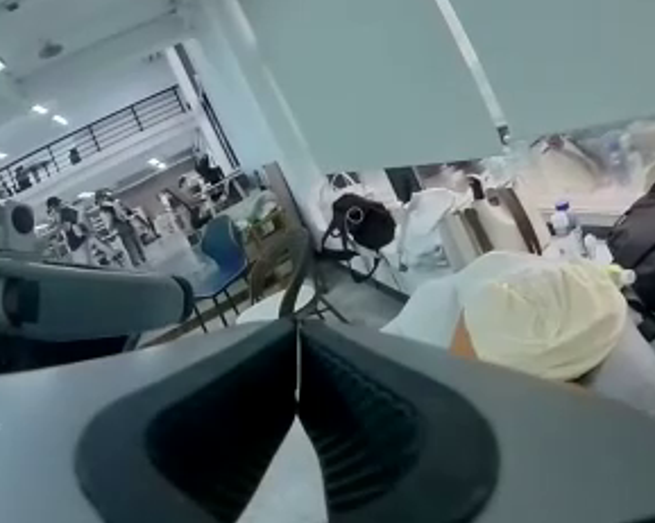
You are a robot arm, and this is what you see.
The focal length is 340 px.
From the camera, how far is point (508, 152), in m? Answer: 0.995 m.
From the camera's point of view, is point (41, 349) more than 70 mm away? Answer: Yes.
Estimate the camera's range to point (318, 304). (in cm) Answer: 171.4 cm.
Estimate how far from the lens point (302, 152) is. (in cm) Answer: 251.5 cm.
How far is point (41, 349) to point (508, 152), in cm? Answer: 117.6 cm.
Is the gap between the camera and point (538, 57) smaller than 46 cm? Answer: No.
